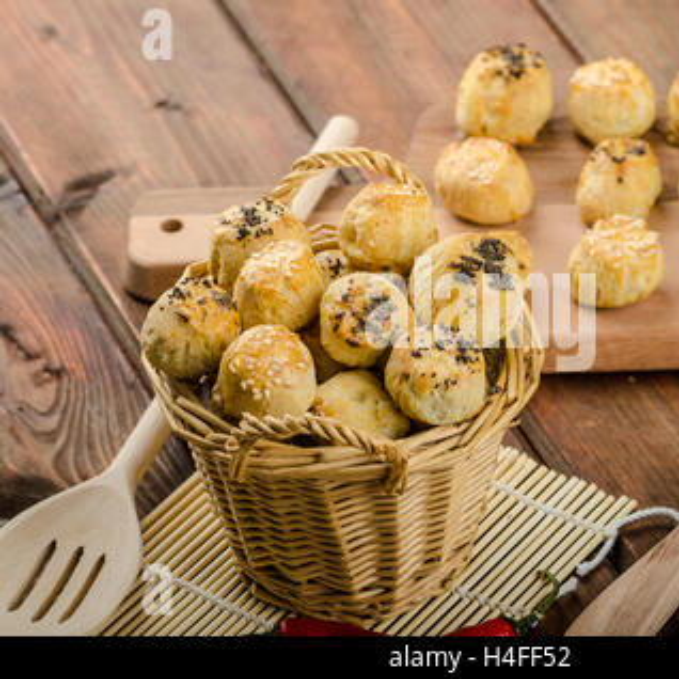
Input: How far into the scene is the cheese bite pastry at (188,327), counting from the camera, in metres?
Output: 0.717 metres
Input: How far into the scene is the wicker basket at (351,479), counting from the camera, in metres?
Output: 0.692 metres
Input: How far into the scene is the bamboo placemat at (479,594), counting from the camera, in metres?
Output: 0.791 metres
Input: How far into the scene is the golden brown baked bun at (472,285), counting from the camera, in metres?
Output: 0.736 metres
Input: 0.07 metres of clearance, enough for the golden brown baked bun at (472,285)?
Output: yes
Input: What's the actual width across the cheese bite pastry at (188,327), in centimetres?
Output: 3.7 centimetres
